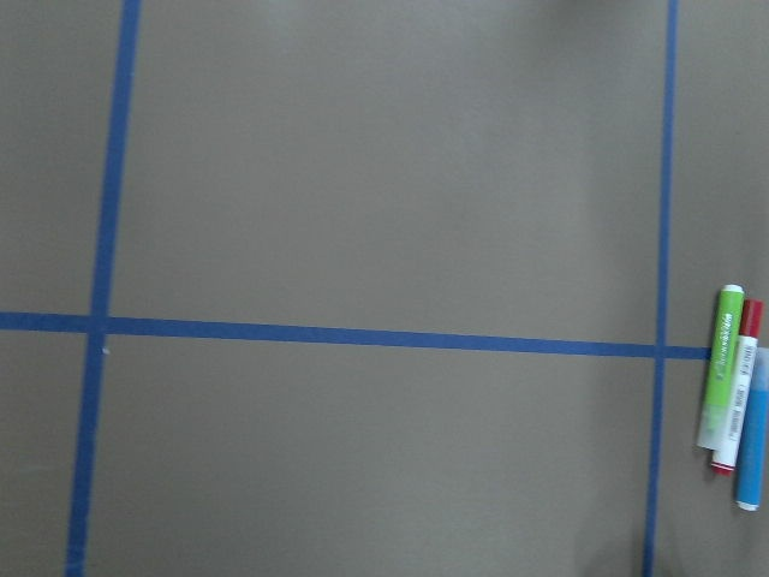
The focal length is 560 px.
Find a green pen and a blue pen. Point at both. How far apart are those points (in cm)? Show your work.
Green pen: pixel (733, 295), depth: about 44.7 cm
Blue pen: pixel (753, 432), depth: about 45.4 cm
Offset across the image: about 11.4 cm
Depth offset = 45.4 - 44.7 = 0.7 cm
Straight-line distance = sqrt(offset across the image^2 + depth offset^2) = sqrt(11.4^2 + 0.7^2) = 11.4 cm
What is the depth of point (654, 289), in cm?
43.9
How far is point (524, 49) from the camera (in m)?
0.408
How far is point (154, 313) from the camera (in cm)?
33.1
